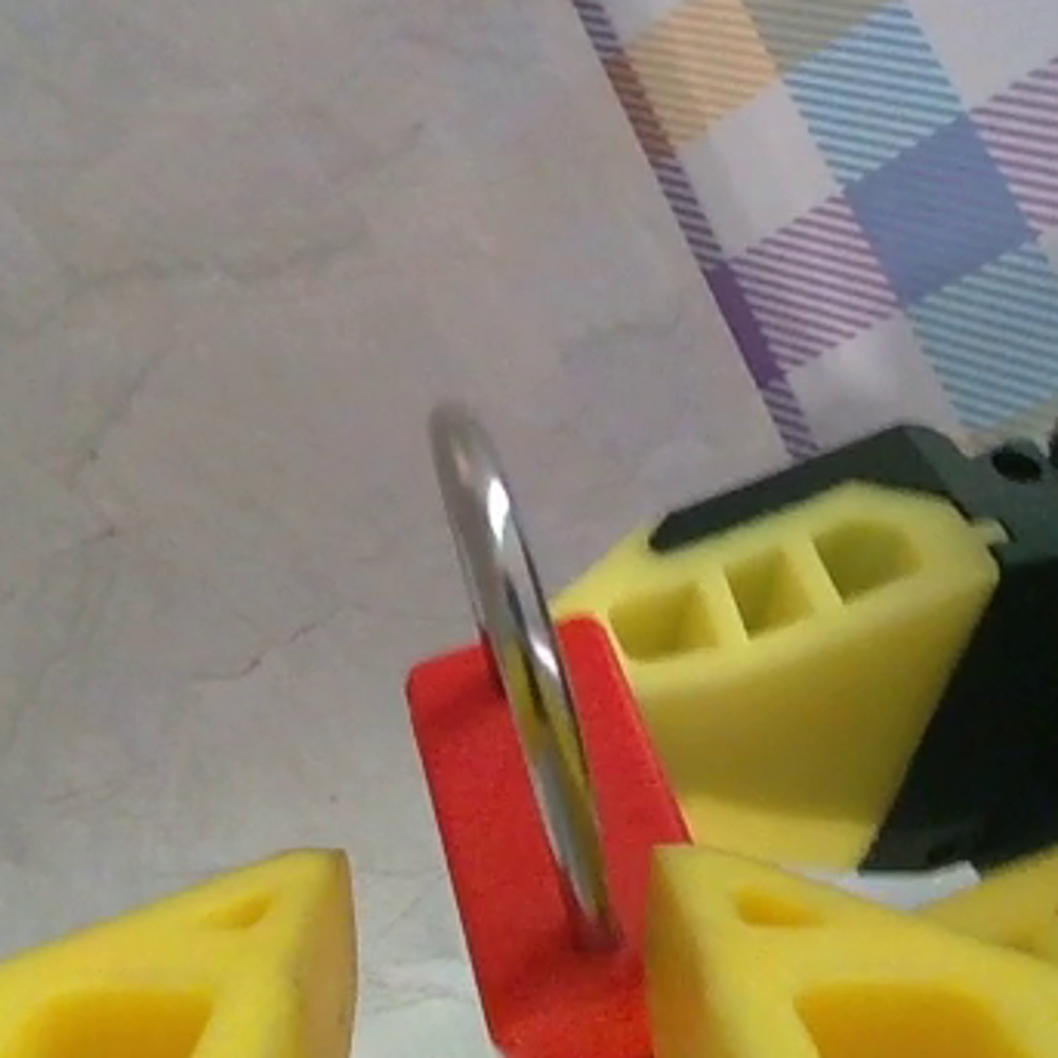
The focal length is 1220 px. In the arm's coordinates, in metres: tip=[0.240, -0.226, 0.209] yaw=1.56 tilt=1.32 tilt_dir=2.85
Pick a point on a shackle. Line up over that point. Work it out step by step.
Shackle: at (519, 606)
Going straight down, the gripper lands at: (461, 930)
Gap right in the picture ≈ -0.010 m (measured parallel to the ground, though from here the point appears right of the landing spot)
Gap up in the picture ≈ 0.018 m
Picture right, in the arm's axes = (cos(yaw), sin(yaw)) = (cos(1.56), sin(1.56)) = (0.011, 1.000)
Picture up, in the arm's axes = (-sin(yaw), cos(yaw)) = (-1.000, 0.011)
Move = gap right × picture right + gap up × picture up = -0.010 × (0.011, 1.000) + 0.018 × (-1.000, 0.011) = (-0.018, -0.010) m
New position = tip + move = (0.240, -0.226) + (-0.018, -0.010) = (0.222, -0.236) m
Length of the move = √((-0.018)² + (-0.010)²) = 0.021 m
Lined up before moving (within 0.02 m)? 0.021 ≥ 0.02, so no
